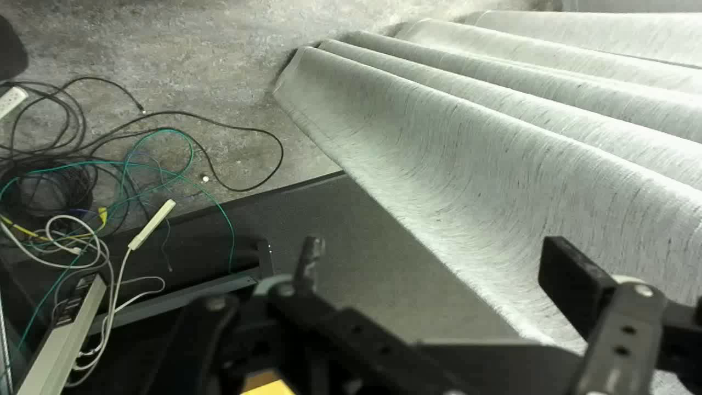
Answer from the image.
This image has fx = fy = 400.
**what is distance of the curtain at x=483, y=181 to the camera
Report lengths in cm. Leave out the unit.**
49.1

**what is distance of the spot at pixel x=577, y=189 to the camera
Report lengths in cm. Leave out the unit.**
36.3

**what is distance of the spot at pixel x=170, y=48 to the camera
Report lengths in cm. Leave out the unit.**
157.1

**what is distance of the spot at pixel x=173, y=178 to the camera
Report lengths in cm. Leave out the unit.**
179.3

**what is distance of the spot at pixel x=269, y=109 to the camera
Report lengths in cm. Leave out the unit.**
177.3

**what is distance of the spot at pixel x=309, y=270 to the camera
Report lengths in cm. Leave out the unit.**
12.9

